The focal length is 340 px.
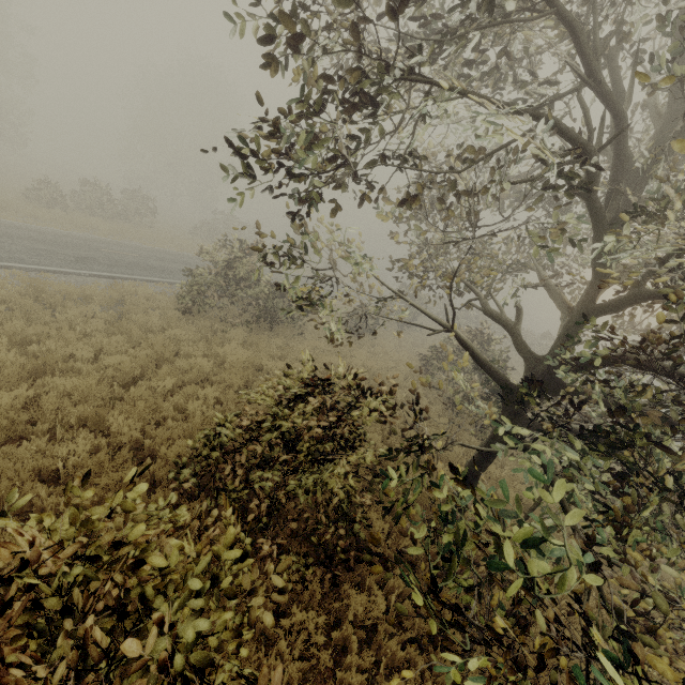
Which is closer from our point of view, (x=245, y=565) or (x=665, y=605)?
(x=245, y=565)

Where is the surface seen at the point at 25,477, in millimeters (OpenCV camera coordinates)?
(-4303, 1836, 4645)

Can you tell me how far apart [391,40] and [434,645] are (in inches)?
329

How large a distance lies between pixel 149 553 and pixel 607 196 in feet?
23.0

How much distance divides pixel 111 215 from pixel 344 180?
1066 inches

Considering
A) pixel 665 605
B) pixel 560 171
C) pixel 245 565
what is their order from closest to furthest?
pixel 245 565 → pixel 665 605 → pixel 560 171

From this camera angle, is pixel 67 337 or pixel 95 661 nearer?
pixel 95 661

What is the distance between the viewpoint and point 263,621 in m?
1.81

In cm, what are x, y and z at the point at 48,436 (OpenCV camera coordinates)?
(-480, 153, 559)

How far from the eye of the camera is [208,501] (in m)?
5.10

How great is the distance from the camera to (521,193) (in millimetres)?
9484

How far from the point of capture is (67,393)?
22.3 feet

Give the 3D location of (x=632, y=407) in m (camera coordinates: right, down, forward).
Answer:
(3.46, 0.77, 4.10)

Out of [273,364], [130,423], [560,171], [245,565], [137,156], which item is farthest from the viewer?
[137,156]

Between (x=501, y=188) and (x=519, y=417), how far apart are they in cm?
420

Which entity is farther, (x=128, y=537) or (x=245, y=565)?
(x=245, y=565)

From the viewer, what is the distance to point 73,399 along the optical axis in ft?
20.5

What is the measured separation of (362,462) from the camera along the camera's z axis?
460 cm

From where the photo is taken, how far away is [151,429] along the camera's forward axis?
22.2ft

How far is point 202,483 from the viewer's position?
5.67 m

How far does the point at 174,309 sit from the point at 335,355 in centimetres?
653

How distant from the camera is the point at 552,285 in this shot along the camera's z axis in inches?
260
